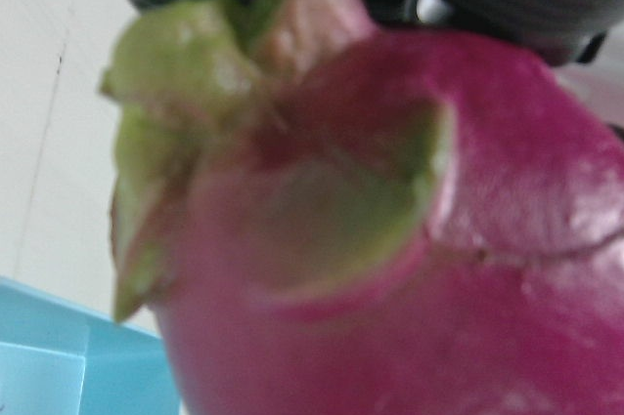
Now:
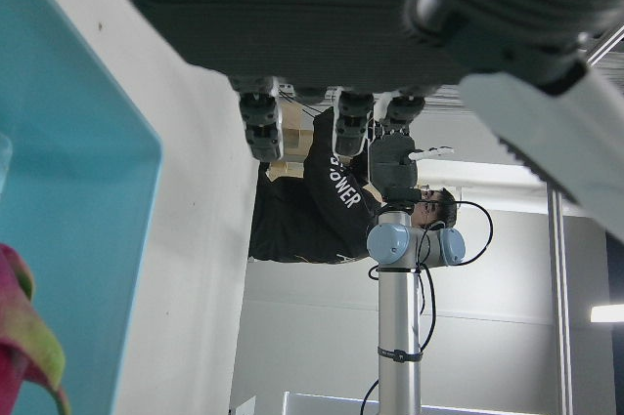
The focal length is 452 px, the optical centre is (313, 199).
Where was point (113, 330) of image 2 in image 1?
out of view
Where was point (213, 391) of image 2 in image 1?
out of view
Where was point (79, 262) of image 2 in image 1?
out of view
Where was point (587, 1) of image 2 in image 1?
on the gripper
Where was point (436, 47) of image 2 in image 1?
on the gripper
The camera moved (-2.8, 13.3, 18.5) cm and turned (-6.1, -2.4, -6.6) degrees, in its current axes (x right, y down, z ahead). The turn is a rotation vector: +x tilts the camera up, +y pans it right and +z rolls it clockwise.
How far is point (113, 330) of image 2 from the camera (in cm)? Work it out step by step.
Same point in image 1: out of view, so can't triangulate
Estimated depth ≈ 27.1 cm
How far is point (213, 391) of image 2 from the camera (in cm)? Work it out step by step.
Same point in image 1: out of view, so can't triangulate
Estimated depth ≈ 82.9 cm
